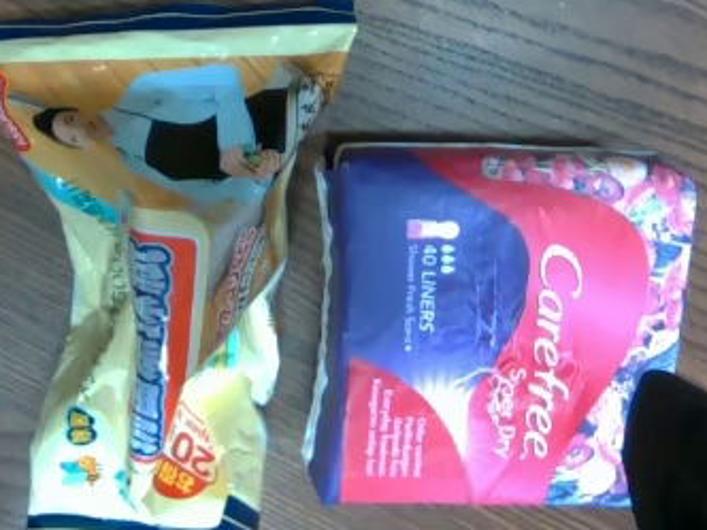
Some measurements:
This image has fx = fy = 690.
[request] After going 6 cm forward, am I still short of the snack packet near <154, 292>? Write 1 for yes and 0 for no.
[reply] 1
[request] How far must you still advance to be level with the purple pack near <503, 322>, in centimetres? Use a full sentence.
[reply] Looking down the gripper's axis, the fingertips are behind the purple pack near <503, 322> by 11.4 cm.
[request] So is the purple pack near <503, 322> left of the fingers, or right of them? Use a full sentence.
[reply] To center on the purple pack near <503, 322>, the arm must translate right.
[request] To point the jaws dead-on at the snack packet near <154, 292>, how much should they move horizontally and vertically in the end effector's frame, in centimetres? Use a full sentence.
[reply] The alignment correction needed for the snack packet near <154, 292> in the gripper's own frame is 2.9 cm left and 5.6 cm down.
